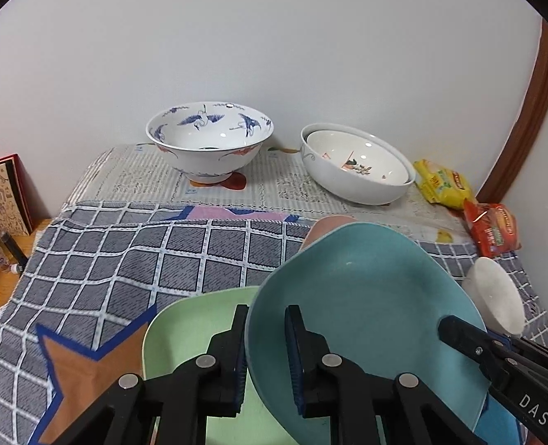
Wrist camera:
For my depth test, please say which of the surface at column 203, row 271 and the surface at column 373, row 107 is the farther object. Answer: The surface at column 373, row 107
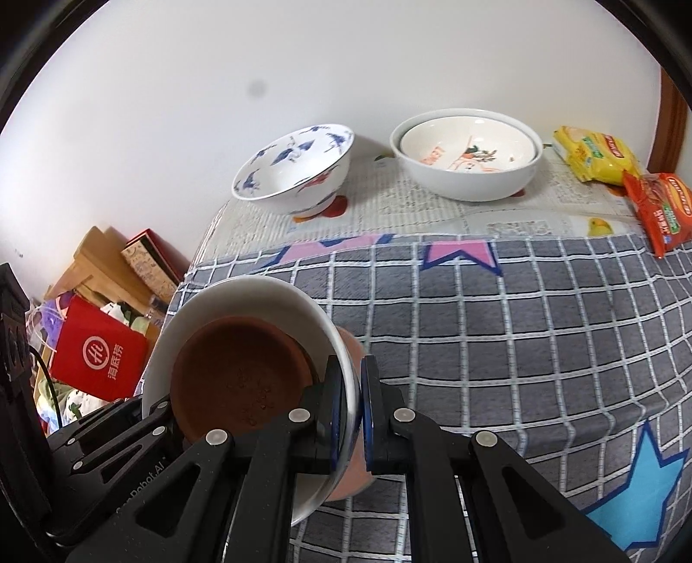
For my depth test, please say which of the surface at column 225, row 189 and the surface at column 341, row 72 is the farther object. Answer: The surface at column 225, row 189
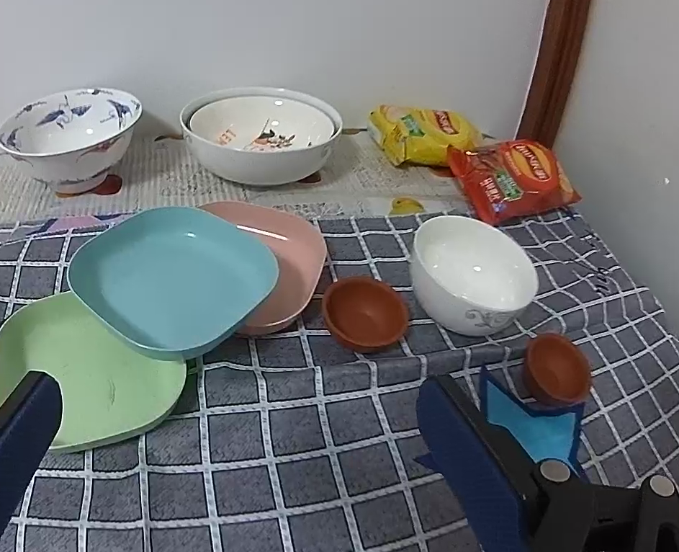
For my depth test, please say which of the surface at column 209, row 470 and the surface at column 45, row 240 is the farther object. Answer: The surface at column 45, row 240
